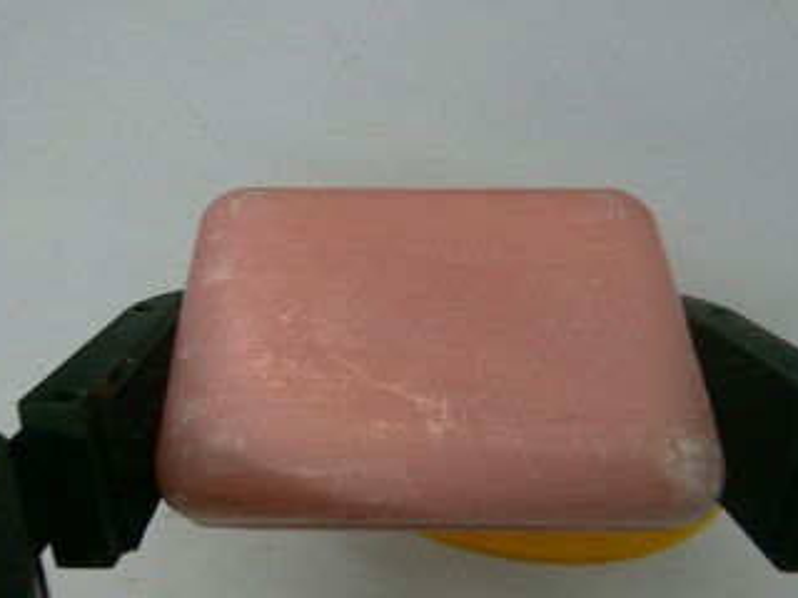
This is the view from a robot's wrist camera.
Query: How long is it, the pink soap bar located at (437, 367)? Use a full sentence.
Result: Based on the photo, the length of the pink soap bar located at (437, 367) is estimated at 7.1 cm.
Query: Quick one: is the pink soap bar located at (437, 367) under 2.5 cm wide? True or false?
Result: false
